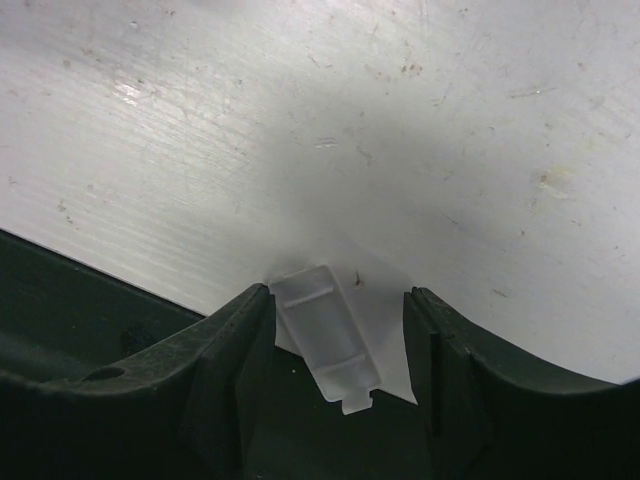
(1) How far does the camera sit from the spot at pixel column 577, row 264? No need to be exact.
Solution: 14 cm
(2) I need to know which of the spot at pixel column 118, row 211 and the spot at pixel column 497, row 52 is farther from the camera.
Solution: the spot at pixel column 118, row 211
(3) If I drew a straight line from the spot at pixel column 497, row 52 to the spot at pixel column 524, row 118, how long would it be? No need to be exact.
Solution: 2 cm
